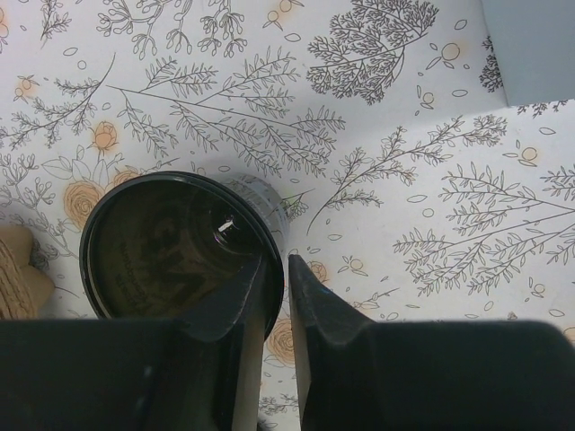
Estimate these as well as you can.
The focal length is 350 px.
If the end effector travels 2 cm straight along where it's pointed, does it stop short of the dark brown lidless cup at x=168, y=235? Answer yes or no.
yes

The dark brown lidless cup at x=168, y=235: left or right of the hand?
left

